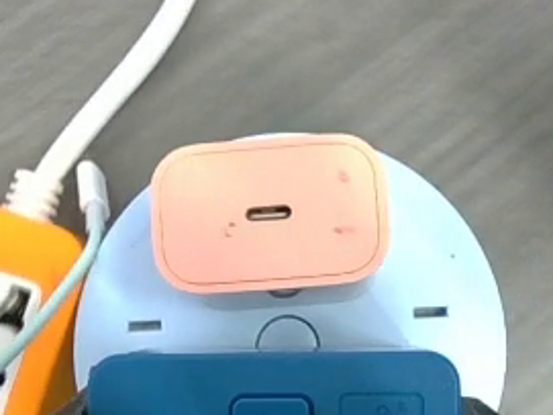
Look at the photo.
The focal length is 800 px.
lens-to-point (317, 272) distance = 5.6 in.
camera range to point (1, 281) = 7.4 in.
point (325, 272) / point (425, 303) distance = 1.9 in.
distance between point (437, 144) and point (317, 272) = 3.7 in.
